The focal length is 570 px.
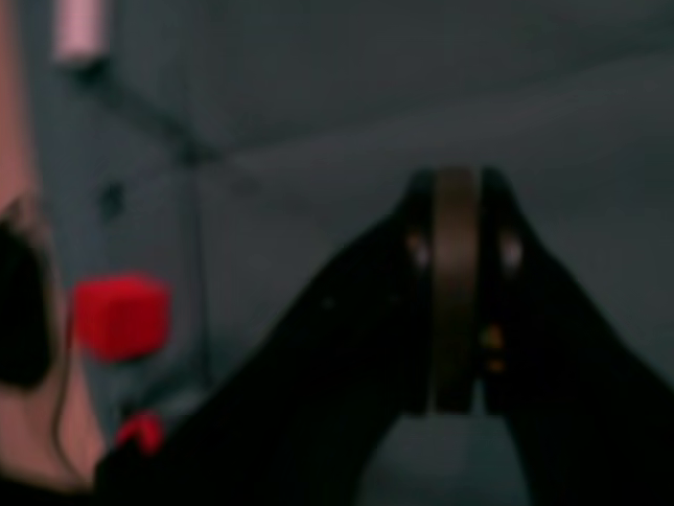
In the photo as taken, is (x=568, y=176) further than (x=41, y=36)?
No

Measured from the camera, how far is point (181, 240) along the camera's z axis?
0.28 metres

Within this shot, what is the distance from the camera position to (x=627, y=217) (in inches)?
5.41

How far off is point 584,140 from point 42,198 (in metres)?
0.33

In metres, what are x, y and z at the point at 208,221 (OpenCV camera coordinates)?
(-0.054, -0.014, 0.267)

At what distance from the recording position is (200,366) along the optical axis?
0.924ft

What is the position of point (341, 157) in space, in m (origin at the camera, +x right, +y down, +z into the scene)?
(0.003, -0.034, 0.209)

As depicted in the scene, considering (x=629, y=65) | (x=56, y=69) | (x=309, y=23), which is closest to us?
(x=629, y=65)

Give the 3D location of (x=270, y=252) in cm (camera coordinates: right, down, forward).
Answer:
(-2.5, 0.0, 24.0)

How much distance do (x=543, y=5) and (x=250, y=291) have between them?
0.16 m

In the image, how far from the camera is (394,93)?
0.623 ft

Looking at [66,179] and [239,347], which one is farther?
[66,179]

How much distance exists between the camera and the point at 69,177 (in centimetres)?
35.0

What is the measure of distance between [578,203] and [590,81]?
3.3cm

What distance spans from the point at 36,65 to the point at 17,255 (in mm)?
111

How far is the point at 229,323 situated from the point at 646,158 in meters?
0.19

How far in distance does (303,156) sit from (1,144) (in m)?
0.27

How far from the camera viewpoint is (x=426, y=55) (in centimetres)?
17.9

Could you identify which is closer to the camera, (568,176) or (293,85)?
(568,176)

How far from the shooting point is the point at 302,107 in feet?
0.72

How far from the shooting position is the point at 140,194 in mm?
303

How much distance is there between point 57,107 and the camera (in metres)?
0.35

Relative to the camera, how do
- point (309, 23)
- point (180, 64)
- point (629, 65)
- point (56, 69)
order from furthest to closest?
1. point (56, 69)
2. point (180, 64)
3. point (309, 23)
4. point (629, 65)
